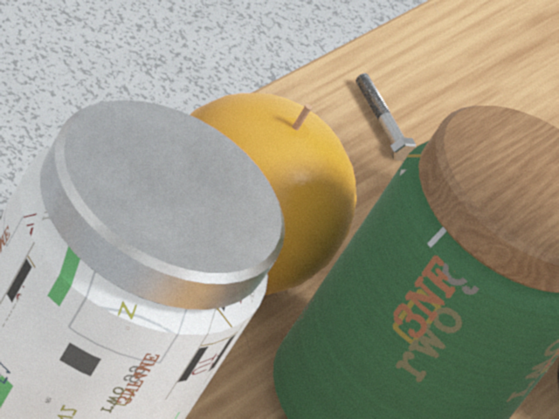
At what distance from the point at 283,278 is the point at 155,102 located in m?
1.410

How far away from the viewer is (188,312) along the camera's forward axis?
67.3 cm

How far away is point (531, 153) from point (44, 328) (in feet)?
0.597

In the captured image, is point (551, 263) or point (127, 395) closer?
point (127, 395)

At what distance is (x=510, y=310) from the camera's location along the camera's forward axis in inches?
29.39

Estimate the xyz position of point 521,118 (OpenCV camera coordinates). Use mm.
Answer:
(79, -30, 784)

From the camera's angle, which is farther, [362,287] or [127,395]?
[362,287]

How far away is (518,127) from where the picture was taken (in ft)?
2.558

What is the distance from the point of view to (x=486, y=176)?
29.58 inches

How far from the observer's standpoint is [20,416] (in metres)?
0.696

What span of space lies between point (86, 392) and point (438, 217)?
0.428 ft

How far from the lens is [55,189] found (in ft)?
2.194

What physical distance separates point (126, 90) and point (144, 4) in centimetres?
14.0

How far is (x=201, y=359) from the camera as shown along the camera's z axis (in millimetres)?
687

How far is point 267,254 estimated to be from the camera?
26.84 inches

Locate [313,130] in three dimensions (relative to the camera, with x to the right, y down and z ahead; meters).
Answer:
(0.011, -0.027, 0.823)

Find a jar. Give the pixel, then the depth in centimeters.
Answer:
[129,264], 65.9 centimeters

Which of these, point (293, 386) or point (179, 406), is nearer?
point (179, 406)
